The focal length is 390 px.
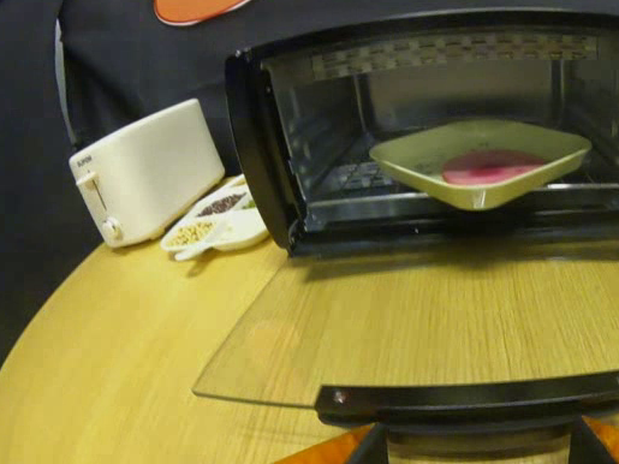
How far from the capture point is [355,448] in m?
0.117

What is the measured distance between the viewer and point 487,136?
0.298 meters

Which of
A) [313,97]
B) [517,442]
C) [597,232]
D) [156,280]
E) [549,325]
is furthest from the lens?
[156,280]

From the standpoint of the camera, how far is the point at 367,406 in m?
0.139

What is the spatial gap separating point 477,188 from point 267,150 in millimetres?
150

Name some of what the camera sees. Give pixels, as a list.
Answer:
- electric oven (438,91)

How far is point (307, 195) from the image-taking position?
31.0 centimetres

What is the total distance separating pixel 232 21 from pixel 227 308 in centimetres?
55.1

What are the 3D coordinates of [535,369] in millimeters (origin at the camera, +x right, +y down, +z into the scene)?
(110, 81, 158)

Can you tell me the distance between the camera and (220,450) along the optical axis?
0.183 m

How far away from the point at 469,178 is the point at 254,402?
0.213 m

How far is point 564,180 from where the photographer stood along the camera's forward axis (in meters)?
0.220

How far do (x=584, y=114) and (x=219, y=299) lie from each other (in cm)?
36.6

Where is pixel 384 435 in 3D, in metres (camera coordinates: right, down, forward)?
(0.022, 0.091, 0.132)

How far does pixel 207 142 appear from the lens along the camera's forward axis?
580 mm

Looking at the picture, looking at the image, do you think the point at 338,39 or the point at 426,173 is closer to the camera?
the point at 338,39

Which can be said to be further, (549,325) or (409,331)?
(409,331)

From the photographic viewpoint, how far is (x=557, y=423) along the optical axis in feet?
0.353
